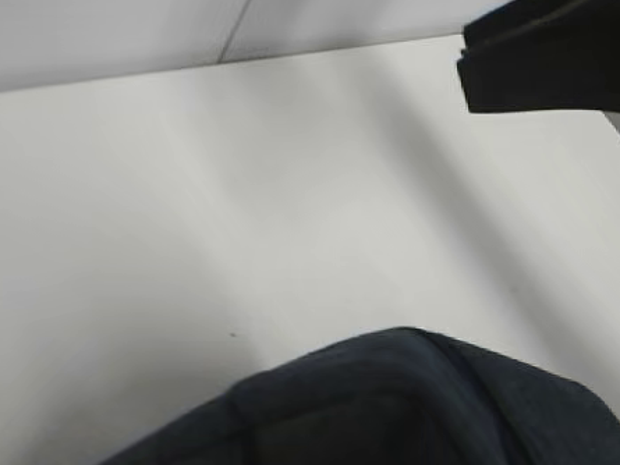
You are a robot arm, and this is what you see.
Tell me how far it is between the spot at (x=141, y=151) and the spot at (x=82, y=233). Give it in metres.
0.07m
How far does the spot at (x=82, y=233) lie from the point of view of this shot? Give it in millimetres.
401mm
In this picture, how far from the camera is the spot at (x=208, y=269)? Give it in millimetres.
424mm
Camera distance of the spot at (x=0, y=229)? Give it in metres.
0.38m
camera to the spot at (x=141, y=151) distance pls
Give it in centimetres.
45cm
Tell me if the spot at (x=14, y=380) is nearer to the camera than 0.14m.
nope
